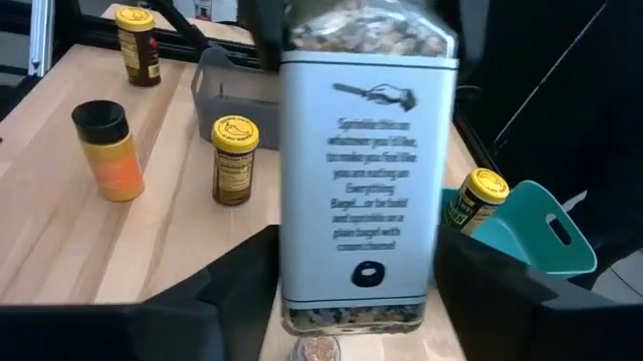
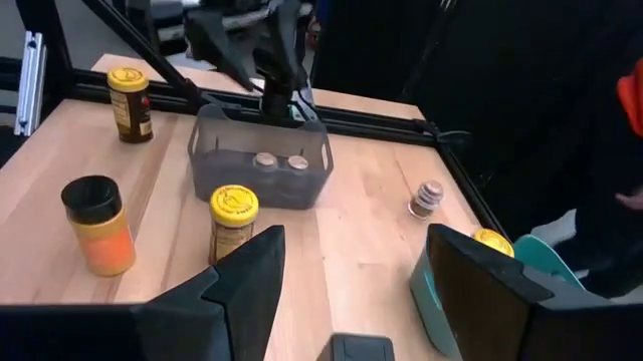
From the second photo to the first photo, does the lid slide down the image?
no
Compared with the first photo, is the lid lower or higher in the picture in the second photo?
lower
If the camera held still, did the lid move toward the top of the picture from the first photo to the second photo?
no
